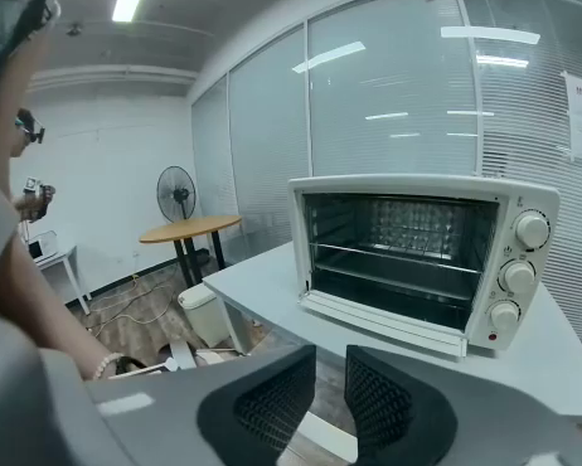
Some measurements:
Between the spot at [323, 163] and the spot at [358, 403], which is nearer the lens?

the spot at [358, 403]

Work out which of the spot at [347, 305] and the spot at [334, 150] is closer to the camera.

the spot at [347, 305]

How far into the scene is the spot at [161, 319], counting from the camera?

about 1.62 meters

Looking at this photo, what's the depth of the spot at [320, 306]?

about 0.37 meters

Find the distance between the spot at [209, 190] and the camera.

about 2.66 meters

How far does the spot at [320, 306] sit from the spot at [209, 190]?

about 2.69 meters

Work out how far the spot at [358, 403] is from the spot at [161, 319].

about 2.14 meters

